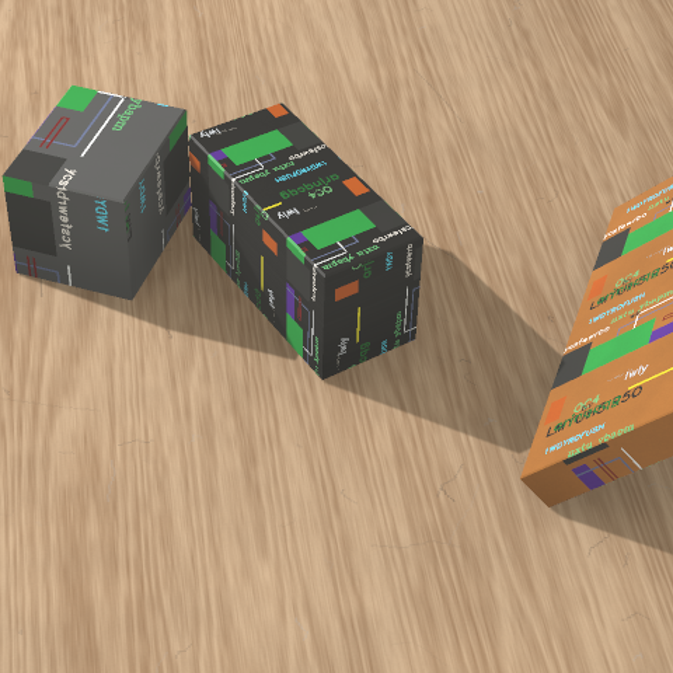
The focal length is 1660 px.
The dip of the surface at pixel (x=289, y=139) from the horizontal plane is 0°.
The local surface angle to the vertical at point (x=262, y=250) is 0°.
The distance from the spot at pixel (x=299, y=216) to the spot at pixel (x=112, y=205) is 7.3 cm.
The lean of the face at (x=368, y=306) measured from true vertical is 0°.
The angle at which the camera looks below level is 43°.
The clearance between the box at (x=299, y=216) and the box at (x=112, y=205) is 0.8 cm.
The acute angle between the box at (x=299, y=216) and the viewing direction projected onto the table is 34°.
